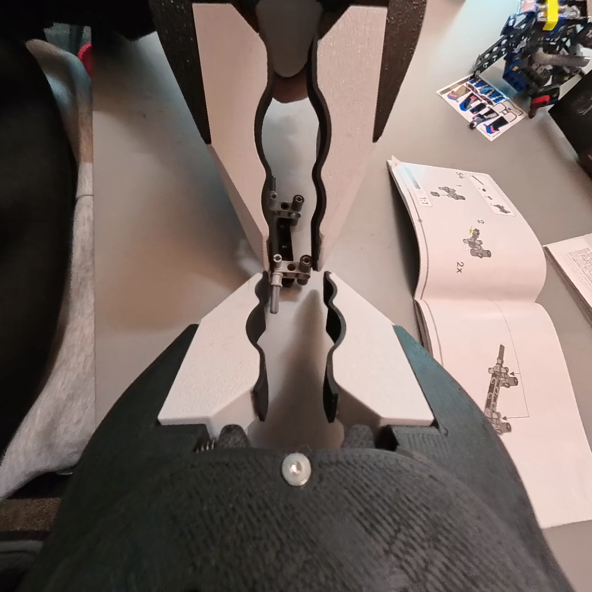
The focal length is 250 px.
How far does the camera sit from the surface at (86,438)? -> The depth is 19.5 centimeters.
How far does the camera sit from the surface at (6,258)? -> It's 15.0 centimeters away.
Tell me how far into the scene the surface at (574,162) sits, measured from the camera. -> Roughly 26.6 centimeters from the viewpoint.
